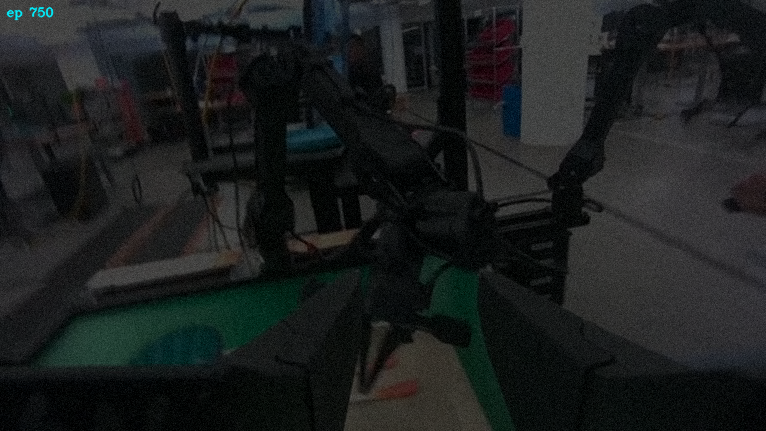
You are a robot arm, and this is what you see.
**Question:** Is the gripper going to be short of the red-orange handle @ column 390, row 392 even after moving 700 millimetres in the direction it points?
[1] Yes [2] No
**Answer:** 2

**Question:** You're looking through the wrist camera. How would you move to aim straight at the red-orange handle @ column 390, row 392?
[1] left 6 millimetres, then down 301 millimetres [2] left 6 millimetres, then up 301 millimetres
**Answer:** 1

